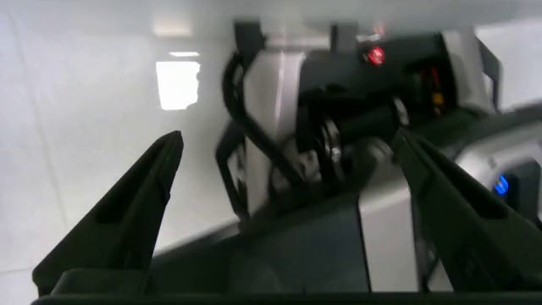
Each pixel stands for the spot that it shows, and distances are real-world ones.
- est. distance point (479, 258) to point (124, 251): 10.0cm
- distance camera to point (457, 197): 8.7cm
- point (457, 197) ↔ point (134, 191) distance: 10.7cm
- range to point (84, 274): 6.5cm
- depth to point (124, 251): 7.8cm
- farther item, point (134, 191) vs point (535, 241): point (134, 191)
